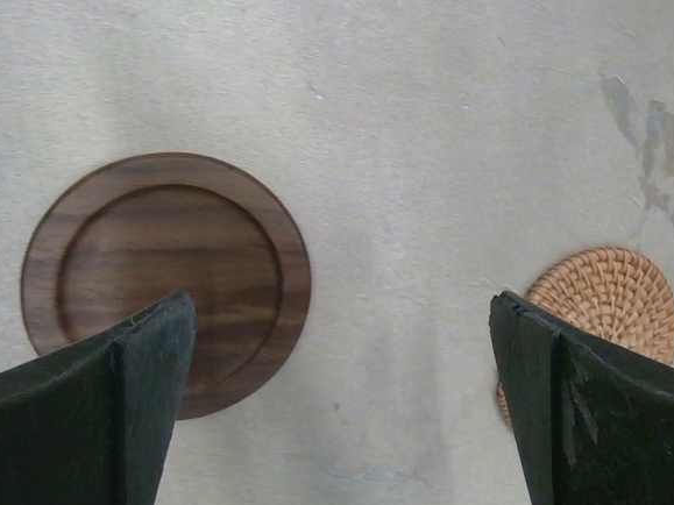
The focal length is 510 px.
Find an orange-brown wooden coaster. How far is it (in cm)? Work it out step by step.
Pixel: (168, 225)
Edge pixels: (43, 217), (298, 334)
Size in the image = sqrt((298 - 43)^2 + (334 - 217)^2) = 281 px
Actual size: about 8.9 cm
Depth = focal length * actual size / size in the image = 510 * 8.9 / 281 = 16.2 cm
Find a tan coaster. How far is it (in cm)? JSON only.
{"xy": [603, 289], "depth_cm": 22.3}
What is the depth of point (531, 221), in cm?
21.0
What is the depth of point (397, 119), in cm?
18.4
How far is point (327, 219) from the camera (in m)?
0.182
